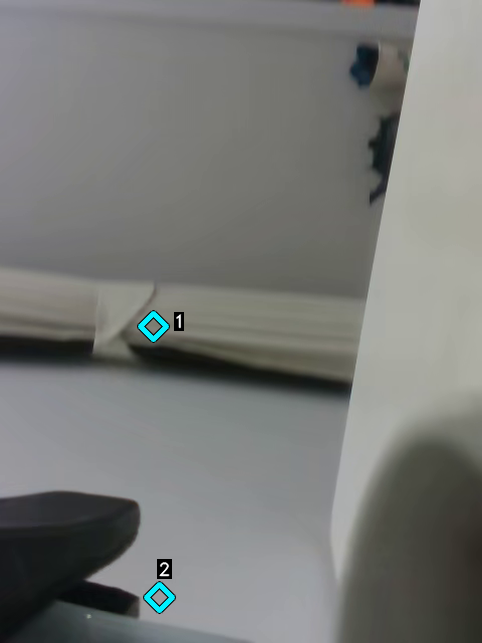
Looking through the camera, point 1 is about 114.3 centimeters away.
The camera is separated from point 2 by 56.2 centimeters.
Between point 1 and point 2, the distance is 63.7 centimeters.
